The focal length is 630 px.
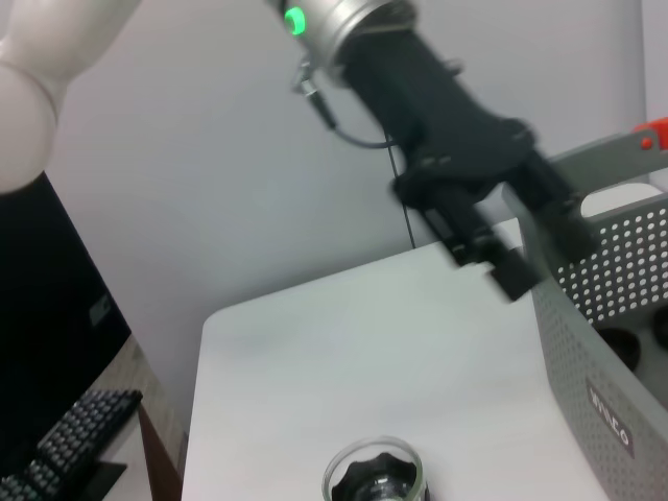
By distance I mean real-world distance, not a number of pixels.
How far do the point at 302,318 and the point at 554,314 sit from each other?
384mm

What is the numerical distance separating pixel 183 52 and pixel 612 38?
19.09 inches

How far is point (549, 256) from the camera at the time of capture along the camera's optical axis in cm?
53.1

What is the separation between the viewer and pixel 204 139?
0.745 metres

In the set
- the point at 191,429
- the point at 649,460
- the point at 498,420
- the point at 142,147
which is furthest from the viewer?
the point at 142,147

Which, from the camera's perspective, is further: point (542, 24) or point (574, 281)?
point (542, 24)

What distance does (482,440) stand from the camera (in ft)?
1.703

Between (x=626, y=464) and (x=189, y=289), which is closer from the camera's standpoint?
(x=626, y=464)

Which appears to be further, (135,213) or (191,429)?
(135,213)

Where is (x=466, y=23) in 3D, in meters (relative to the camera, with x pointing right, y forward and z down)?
(0.140, 0.710, -0.258)

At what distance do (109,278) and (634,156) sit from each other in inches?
24.76

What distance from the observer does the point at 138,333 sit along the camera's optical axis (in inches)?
34.18

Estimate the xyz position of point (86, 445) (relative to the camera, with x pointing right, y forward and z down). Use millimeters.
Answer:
(-377, 947, 282)

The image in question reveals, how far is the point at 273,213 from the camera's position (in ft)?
2.622

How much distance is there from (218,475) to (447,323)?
0.271 meters

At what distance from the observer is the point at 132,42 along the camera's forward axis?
68.7 cm

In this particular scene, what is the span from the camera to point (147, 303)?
84.6 cm

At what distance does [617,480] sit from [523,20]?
511 millimetres

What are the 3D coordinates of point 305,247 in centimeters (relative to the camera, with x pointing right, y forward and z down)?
(-4.6, 82.7, -0.9)

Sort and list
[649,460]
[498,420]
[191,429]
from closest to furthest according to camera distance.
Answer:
[649,460] < [498,420] < [191,429]

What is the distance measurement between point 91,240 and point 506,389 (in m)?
0.533

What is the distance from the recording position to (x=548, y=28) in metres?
0.720

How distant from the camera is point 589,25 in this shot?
723mm
